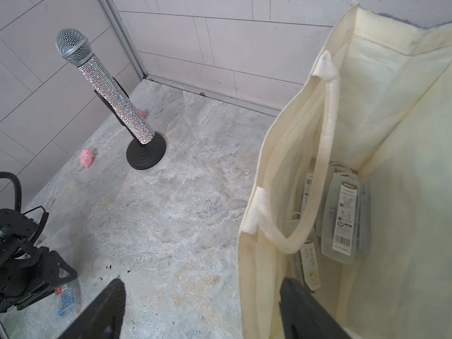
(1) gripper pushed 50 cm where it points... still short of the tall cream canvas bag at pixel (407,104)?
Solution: no
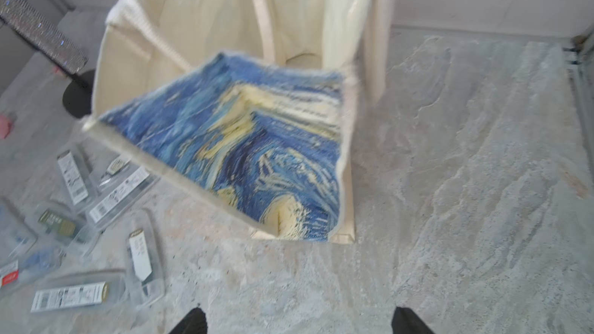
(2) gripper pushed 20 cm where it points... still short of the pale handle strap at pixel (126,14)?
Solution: no
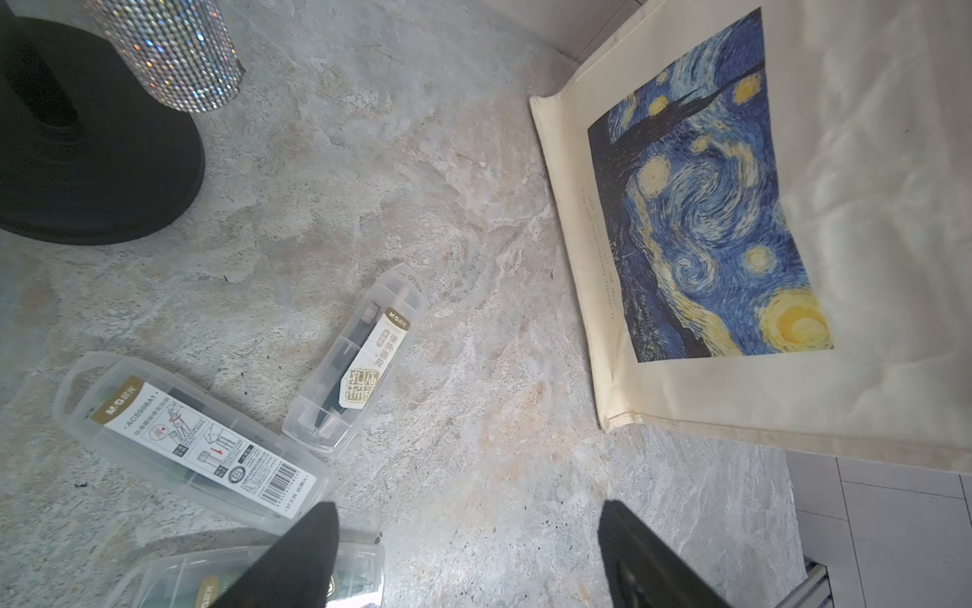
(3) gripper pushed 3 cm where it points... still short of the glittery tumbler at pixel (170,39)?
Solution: yes
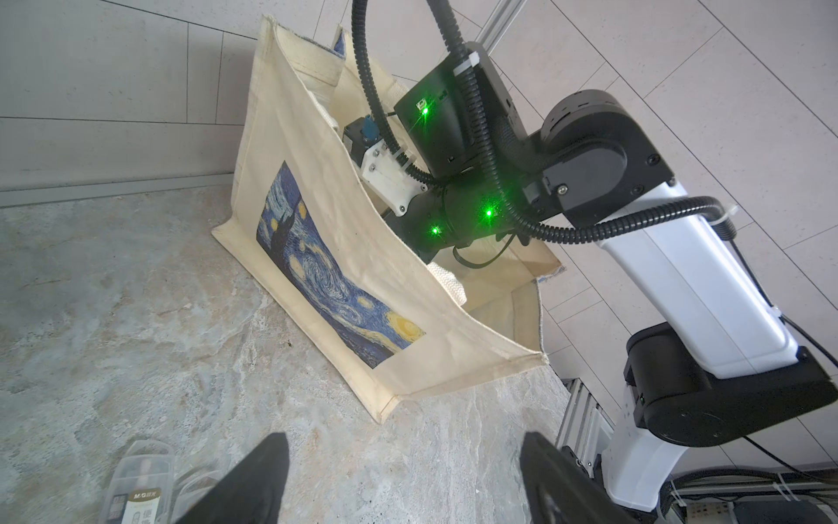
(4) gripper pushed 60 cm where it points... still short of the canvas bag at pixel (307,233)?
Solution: no
